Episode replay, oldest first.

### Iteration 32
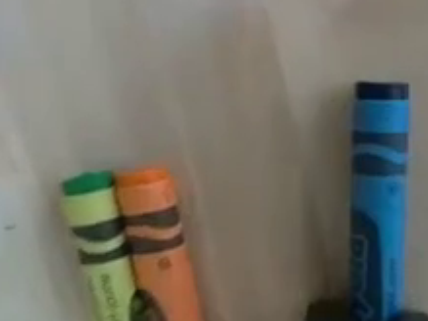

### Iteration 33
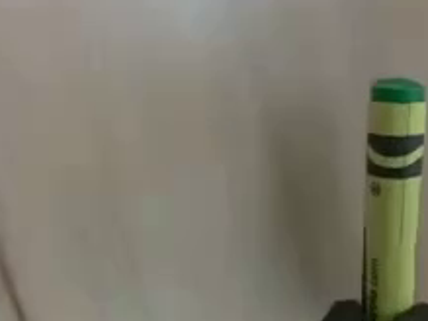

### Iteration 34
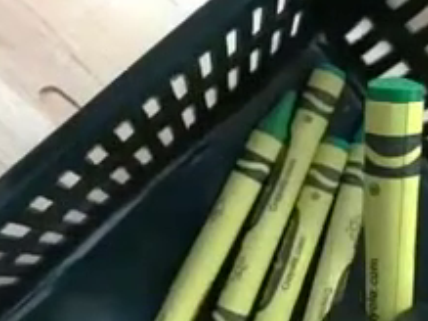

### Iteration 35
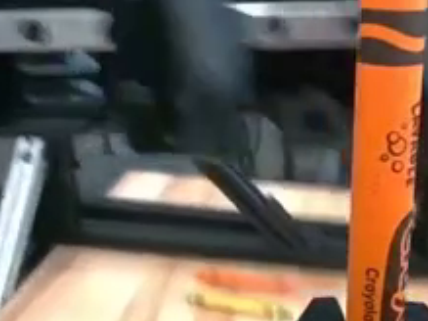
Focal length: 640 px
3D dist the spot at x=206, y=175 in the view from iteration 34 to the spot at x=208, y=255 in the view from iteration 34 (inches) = 0.8
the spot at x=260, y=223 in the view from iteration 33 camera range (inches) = 4.5
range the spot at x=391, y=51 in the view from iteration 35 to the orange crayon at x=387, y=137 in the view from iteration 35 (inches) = 0.4
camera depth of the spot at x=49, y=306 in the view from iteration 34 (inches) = 6.3
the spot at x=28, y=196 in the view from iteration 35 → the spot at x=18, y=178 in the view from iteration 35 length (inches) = 0.7
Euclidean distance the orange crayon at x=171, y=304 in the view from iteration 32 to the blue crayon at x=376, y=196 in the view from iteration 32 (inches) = 1.4
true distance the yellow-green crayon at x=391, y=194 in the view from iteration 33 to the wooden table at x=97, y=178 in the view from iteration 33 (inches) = 2.1
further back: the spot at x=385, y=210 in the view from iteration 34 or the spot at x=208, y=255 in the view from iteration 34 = spot at x=208, y=255 in the view from iteration 34
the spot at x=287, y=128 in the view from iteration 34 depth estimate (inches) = 6.4
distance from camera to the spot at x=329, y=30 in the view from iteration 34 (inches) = 6.4
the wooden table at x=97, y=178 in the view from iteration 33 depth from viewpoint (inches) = 4.6
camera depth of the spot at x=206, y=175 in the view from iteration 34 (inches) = 6.5
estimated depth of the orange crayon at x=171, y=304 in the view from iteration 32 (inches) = 4.0
